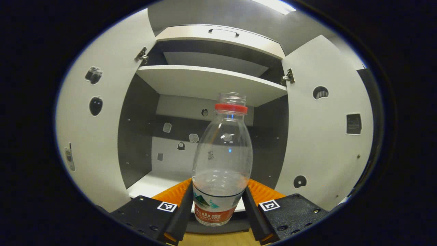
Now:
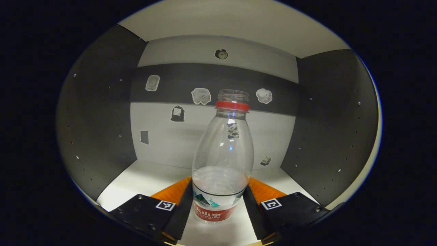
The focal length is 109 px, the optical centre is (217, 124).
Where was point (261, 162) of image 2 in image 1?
hidden
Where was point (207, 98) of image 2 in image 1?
[196, 139]
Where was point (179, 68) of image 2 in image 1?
[182, 121]
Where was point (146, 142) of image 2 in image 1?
[161, 160]
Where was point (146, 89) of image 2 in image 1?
[163, 130]
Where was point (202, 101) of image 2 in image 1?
[194, 140]
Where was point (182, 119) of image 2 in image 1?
[183, 149]
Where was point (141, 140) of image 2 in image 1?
[158, 159]
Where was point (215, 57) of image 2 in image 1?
[201, 114]
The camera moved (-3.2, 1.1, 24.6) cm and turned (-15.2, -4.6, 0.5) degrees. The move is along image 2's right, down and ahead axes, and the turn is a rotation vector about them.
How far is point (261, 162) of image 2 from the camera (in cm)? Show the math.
Same point in image 1: hidden, so can't triangulate
Depth: about 30.6 cm
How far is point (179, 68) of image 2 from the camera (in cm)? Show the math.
Same point in image 1: (182, 121)
Lens distortion: too large to triangulate
Depth: about 22.0 cm
